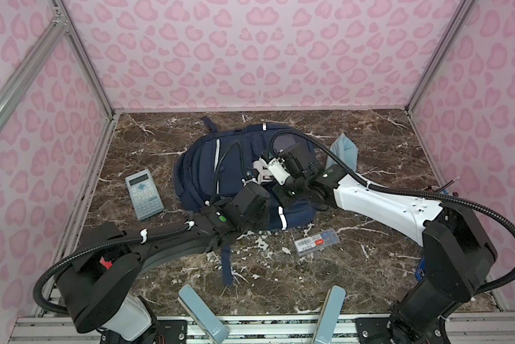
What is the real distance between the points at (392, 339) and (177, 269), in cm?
54.8
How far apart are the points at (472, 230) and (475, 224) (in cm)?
1.2
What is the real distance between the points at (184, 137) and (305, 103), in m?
0.494
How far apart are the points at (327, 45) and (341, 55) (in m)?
0.067
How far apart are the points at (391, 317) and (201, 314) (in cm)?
42.1
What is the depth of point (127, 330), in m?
0.601
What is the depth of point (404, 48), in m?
1.071
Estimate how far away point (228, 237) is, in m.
0.620
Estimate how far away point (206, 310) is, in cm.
74.8
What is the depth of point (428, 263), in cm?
48.0
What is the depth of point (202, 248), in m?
0.589
